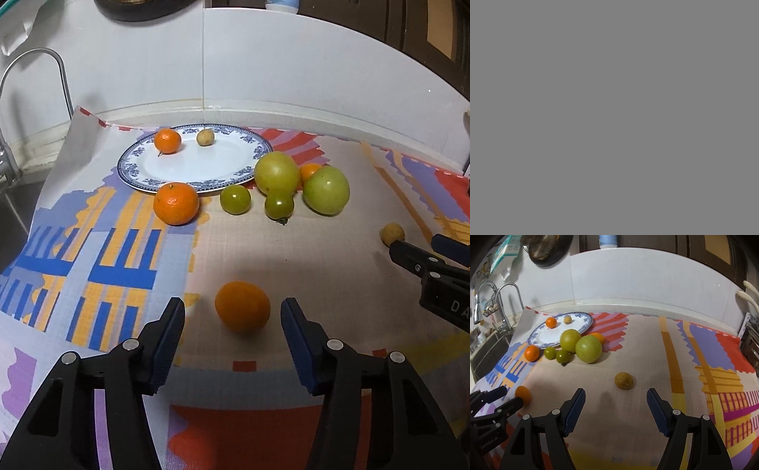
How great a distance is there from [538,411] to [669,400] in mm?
205

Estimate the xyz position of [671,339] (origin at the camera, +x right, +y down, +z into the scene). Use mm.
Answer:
(146, -53, 263)

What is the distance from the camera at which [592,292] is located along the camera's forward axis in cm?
33.2

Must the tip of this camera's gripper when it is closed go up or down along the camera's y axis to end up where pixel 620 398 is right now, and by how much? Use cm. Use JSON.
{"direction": "down", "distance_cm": 2.0}

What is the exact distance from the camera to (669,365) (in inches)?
7.81

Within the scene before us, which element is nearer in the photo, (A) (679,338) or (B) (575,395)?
(B) (575,395)

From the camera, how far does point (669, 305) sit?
30.8 cm

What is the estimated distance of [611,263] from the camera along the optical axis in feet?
0.814

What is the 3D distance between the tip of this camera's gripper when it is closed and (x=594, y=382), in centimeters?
5.9

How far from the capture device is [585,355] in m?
0.183

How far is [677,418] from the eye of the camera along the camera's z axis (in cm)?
6.4

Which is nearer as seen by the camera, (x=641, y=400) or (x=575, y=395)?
(x=575, y=395)

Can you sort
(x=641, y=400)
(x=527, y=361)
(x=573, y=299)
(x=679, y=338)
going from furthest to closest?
(x=573, y=299), (x=679, y=338), (x=527, y=361), (x=641, y=400)

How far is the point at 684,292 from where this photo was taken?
10.19 inches

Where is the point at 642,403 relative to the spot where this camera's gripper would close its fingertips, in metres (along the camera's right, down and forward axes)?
(0.036, 0.026, 0.019)

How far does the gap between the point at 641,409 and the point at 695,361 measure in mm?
169

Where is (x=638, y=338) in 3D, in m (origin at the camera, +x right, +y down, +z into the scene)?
(0.055, -0.052, 0.265)

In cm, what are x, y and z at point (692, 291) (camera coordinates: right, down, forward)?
(24.7, -22.1, 24.5)

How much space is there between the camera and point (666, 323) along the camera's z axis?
0.316 m

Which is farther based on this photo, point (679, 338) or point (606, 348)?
point (679, 338)

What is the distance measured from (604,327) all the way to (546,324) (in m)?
0.200

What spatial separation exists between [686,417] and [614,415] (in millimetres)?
96

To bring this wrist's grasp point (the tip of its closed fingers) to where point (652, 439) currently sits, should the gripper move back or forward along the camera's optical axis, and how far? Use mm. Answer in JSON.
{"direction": "back", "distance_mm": 21}

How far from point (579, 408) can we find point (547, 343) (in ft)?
0.762

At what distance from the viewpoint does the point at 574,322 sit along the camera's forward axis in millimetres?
334

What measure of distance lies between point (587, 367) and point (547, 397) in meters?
0.090

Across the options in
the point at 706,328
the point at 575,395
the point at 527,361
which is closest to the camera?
the point at 575,395
